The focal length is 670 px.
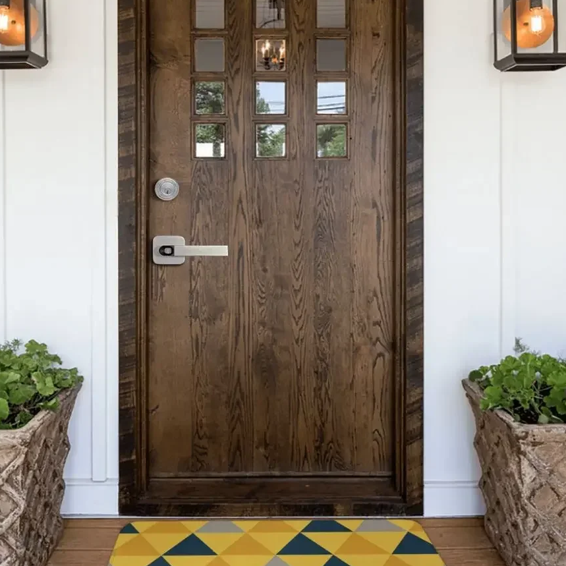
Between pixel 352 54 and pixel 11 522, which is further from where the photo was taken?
pixel 352 54

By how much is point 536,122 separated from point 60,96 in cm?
158

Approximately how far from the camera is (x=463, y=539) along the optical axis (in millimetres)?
2170

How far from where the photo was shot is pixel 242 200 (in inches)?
92.0

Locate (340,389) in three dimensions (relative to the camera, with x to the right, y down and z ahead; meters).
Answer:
(0.20, 0.38, 2.41)

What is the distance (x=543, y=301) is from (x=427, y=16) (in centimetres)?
103

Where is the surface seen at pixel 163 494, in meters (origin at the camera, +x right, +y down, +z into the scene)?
(-0.41, 0.72, 2.34)

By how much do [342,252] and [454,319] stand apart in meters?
0.44

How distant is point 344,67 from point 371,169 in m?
0.36

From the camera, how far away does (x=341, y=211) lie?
2348 millimetres

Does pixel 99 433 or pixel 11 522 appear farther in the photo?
pixel 99 433

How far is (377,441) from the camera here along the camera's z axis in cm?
243

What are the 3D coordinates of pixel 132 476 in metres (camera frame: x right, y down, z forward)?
(-0.51, 0.65, 2.28)

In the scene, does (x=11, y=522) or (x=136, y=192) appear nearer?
(x=11, y=522)

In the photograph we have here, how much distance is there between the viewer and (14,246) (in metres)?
2.20

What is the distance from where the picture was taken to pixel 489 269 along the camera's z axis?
2.27m

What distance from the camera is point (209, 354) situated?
2.39 meters

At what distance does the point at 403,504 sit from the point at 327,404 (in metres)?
0.41

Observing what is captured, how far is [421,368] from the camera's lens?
89.8 inches

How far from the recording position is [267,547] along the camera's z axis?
2.09m

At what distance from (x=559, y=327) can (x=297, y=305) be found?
0.88 meters
